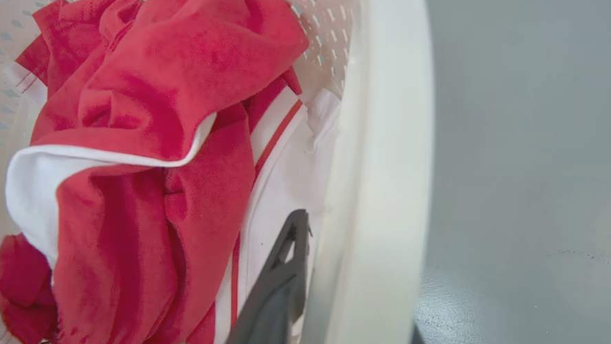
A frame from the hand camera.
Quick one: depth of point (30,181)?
About 12.2 cm.
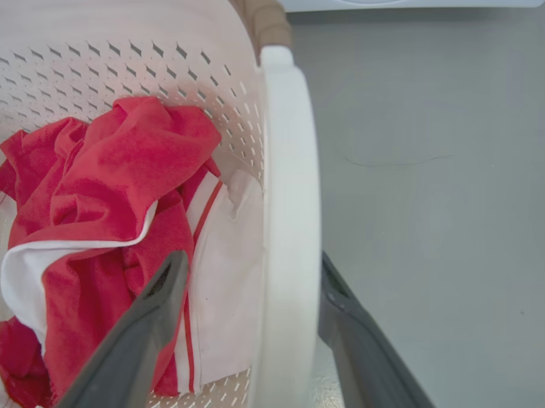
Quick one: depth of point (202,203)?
About 15.5 cm.
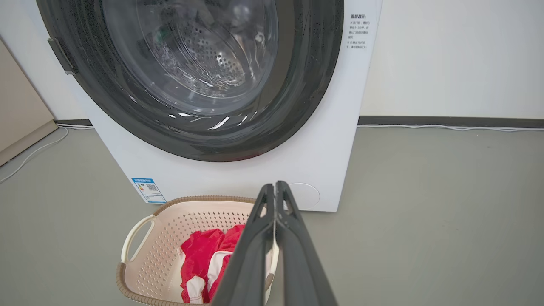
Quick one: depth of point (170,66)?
About 40.8 cm.
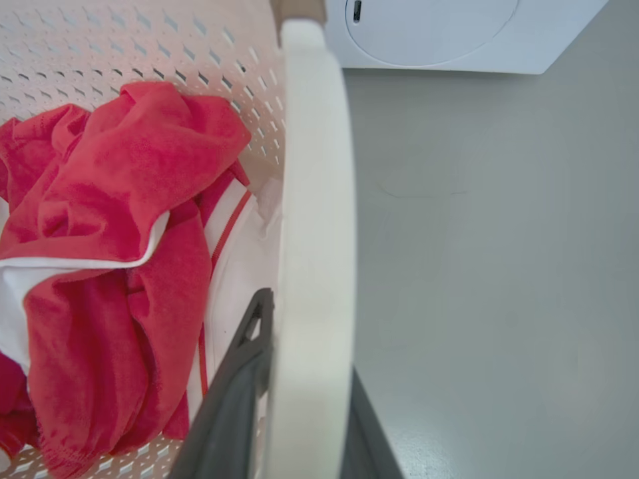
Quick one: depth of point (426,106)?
About 32.1 cm.
